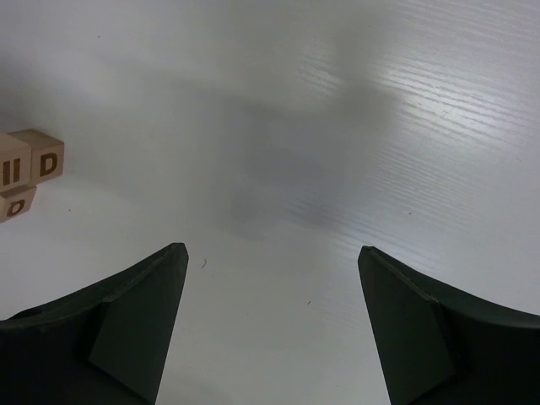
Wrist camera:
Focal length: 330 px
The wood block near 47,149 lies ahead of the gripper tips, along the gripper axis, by eleven centimetres.
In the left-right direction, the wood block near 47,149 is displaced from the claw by seventeen centimetres left.
